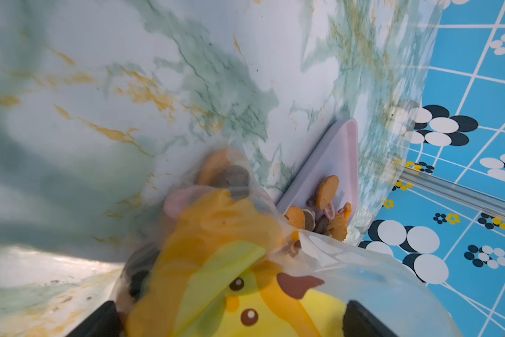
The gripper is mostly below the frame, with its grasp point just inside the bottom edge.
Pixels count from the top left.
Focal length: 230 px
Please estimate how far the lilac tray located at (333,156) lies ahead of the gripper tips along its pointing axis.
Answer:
about 20.6 centimeters
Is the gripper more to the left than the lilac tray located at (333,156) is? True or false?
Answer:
true
